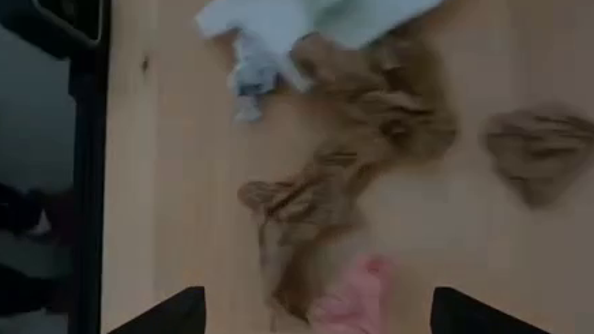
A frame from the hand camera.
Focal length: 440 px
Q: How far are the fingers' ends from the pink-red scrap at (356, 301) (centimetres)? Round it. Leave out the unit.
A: 8
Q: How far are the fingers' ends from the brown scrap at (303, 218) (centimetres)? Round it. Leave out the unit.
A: 10
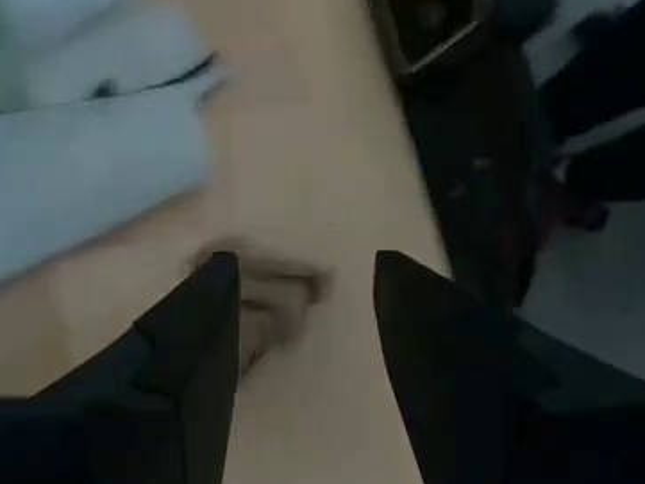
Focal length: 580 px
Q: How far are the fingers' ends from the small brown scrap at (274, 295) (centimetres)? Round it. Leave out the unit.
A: 6
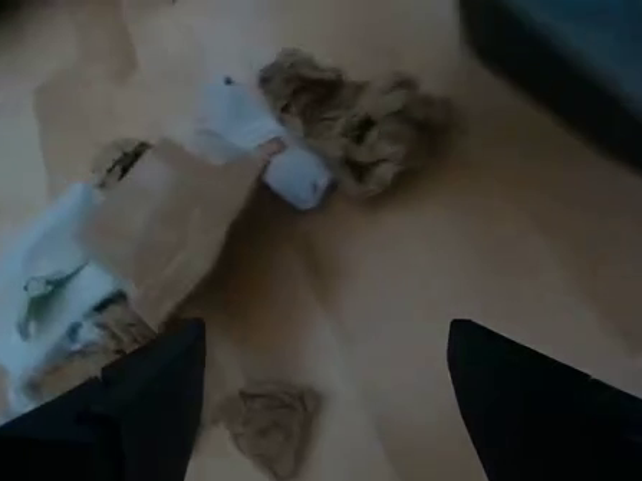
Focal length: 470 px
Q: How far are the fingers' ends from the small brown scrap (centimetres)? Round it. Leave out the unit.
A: 8
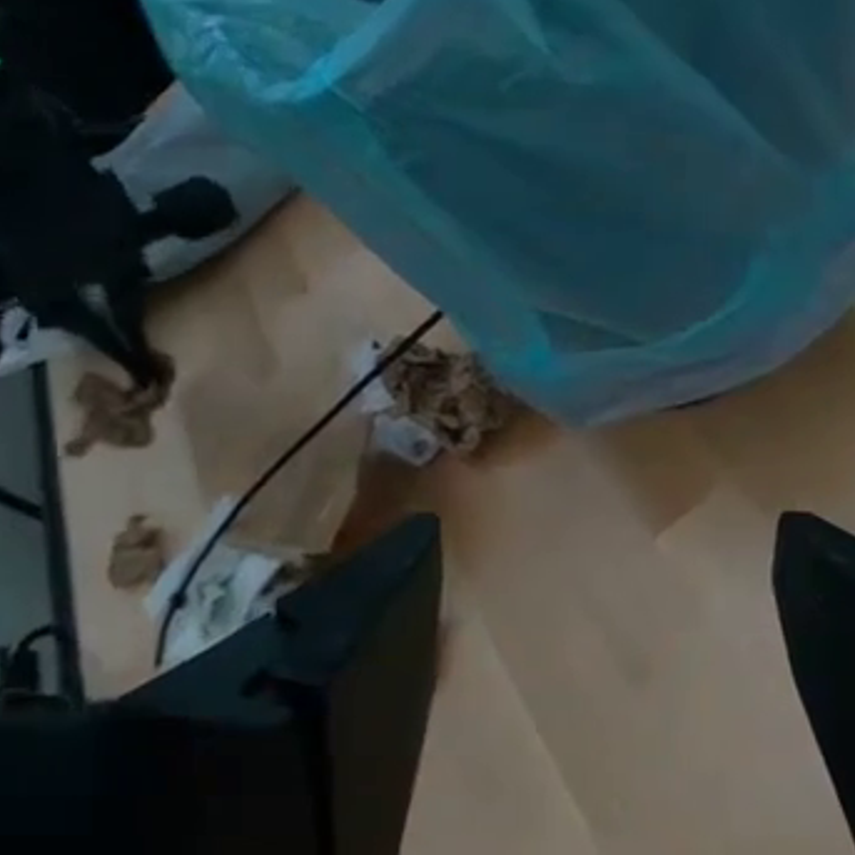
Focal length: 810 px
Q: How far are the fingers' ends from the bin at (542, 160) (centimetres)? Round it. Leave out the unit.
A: 12
